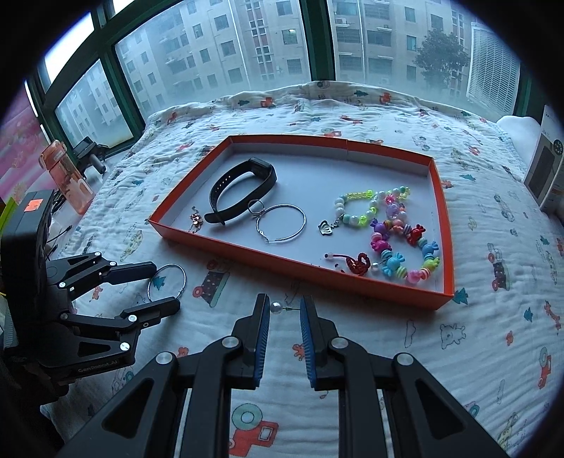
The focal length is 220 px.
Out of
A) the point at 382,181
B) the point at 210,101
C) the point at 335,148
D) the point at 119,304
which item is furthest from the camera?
the point at 210,101

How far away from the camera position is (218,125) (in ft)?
1.348

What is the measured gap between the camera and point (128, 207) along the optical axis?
0.300 metres

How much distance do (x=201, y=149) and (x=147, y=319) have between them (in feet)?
1.050

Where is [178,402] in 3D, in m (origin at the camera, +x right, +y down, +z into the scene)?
(-0.037, 0.056, 0.055)

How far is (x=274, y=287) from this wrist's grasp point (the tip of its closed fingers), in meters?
0.048

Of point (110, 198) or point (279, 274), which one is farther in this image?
point (110, 198)

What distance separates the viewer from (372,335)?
13.9cm

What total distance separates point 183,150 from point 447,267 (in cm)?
45.1

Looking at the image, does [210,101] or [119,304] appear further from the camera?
[210,101]

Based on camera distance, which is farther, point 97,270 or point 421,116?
point 421,116

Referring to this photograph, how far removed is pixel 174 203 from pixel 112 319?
6.60 inches

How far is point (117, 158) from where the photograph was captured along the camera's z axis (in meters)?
0.573

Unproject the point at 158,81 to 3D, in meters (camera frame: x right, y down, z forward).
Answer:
(-0.375, -0.487, 0.433)

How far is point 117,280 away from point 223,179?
173mm

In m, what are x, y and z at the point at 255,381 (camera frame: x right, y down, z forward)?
(-0.009, 0.046, 0.062)

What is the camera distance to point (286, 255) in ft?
0.633

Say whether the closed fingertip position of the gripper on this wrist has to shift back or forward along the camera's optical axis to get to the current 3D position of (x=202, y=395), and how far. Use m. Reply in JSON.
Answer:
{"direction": "back", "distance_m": 0.081}

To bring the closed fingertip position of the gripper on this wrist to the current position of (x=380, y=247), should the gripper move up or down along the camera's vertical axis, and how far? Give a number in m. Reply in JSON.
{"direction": "up", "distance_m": 0.033}

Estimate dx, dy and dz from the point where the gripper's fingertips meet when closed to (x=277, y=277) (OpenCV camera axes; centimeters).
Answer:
(-0.6, -0.8, 5.3)

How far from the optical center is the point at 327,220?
0.210 metres

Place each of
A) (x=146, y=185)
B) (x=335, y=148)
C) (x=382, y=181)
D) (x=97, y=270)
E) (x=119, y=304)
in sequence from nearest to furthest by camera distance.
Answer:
(x=97, y=270), (x=119, y=304), (x=382, y=181), (x=335, y=148), (x=146, y=185)

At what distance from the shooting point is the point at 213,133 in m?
0.390

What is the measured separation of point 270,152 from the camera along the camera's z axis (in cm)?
30.5

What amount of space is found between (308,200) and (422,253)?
130 mm

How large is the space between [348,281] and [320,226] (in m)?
0.073

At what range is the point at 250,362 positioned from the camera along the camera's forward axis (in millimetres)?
68
